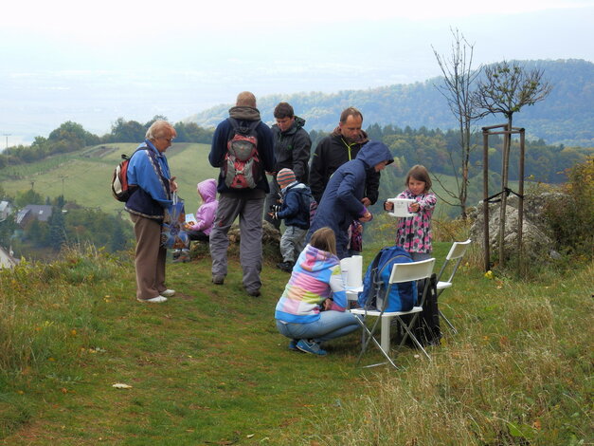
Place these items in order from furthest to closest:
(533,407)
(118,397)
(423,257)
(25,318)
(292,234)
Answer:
(292,234) > (423,257) > (25,318) > (118,397) > (533,407)

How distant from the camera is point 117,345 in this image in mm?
6465

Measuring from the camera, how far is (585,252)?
10.6 m

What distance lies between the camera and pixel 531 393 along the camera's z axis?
15.0 feet

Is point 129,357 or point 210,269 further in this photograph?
point 210,269

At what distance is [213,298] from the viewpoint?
29.1 ft

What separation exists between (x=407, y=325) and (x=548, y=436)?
3.21 metres

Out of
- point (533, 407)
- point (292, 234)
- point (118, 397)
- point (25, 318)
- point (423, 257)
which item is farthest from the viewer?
point (292, 234)

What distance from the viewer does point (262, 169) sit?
8.78m

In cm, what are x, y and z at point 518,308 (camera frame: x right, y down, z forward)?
(214, 83, 692)

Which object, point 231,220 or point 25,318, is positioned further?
point 231,220

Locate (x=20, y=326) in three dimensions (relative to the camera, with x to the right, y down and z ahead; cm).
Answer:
(-226, 85, 586)

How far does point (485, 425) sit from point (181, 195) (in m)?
77.0

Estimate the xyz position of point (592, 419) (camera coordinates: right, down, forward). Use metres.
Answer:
(1.65, 1.09, 3.99)

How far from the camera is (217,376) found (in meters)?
6.21

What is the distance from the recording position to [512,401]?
438 cm

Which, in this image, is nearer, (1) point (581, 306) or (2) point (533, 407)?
(2) point (533, 407)

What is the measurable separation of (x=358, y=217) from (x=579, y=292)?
261 cm

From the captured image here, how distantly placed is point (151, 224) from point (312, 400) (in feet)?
10.1

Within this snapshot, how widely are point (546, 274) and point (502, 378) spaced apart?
530 centimetres

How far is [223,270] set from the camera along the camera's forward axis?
947cm

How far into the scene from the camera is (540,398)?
438cm

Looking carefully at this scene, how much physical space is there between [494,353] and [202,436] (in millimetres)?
2214
